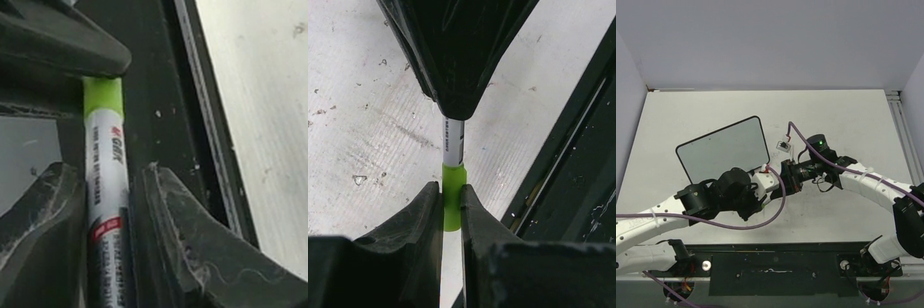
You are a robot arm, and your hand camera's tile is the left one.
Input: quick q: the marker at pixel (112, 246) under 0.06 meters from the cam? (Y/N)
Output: N
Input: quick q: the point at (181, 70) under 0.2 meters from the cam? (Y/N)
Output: N
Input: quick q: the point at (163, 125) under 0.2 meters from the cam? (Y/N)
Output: N
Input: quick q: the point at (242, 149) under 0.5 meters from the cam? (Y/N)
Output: Y
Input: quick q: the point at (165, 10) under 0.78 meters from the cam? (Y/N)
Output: Y
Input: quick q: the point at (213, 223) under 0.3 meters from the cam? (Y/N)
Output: Y
